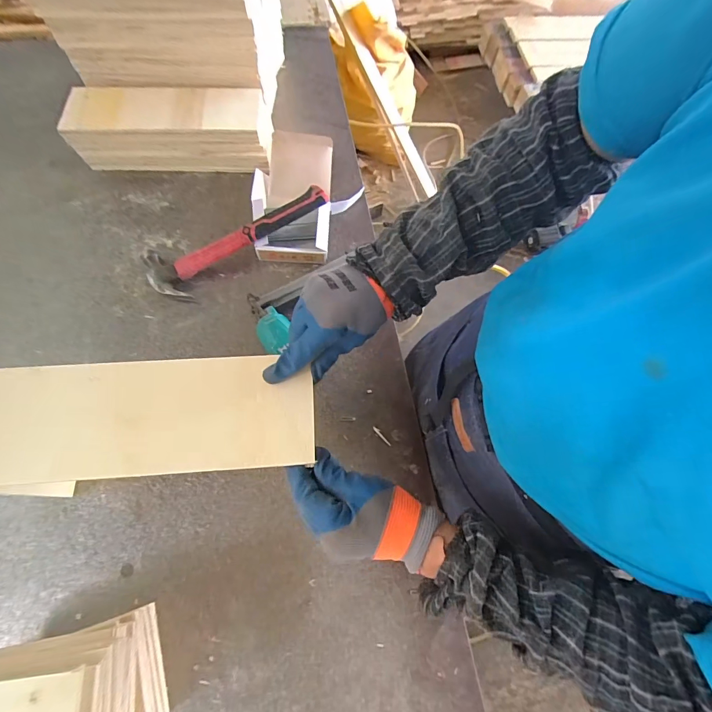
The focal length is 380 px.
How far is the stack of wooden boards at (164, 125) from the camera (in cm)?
72.8
